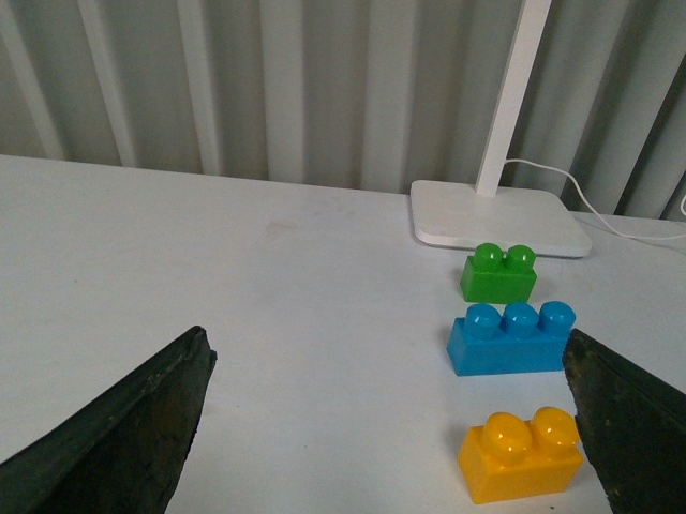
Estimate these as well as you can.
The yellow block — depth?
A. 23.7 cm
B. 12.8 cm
A. 23.7 cm
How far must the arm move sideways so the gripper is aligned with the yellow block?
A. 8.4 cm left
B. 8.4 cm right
B. 8.4 cm right
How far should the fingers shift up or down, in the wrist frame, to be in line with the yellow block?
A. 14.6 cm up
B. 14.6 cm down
B. 14.6 cm down
